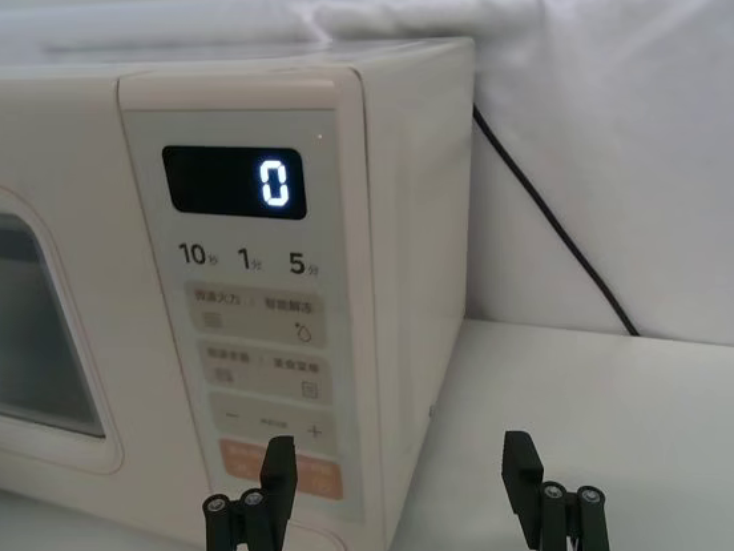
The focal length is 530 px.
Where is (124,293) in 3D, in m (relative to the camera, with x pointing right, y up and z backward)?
(-0.098, -0.007, -0.212)

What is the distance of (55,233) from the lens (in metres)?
0.210

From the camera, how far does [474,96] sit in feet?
1.360

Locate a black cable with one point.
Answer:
(556, 226)

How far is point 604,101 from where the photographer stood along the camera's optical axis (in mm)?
384

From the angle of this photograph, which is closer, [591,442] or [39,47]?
[591,442]

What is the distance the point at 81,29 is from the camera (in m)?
0.502

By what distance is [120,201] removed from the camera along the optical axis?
19.2 centimetres

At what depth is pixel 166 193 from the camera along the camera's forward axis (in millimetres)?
183

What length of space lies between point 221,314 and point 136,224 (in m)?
0.046

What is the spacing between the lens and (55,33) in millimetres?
514

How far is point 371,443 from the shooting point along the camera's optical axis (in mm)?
213

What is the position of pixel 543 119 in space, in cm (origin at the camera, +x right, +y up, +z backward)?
(13.7, 12.1, -40.4)

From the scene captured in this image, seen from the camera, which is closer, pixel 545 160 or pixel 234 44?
pixel 545 160

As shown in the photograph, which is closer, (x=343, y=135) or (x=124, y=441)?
(x=343, y=135)

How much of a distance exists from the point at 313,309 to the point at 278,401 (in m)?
0.048

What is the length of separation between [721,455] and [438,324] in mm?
203

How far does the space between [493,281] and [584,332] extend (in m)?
0.094
